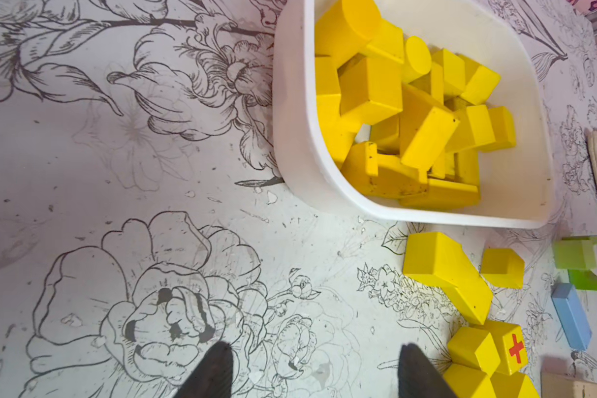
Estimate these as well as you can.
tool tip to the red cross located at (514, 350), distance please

245 mm

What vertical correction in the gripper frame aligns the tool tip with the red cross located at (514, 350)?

down: 148 mm

